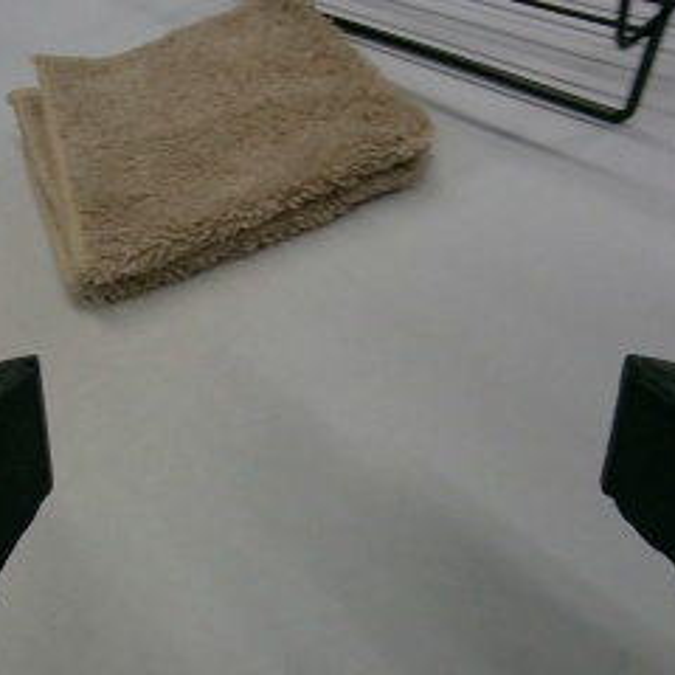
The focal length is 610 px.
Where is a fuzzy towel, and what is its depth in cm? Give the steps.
Position in the image: (209, 139)
Edges: (38, 190), (388, 85)
Apparent span = √((388 − 38)² + (190 − 85)²) = 365 px
Real span ≈ 12.9 cm
Depth = focal length × real span / apparent span = 610 × 12.9 / 365 = 21.6 cm
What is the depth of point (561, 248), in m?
0.18
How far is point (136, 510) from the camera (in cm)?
14.9
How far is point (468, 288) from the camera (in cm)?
17.5
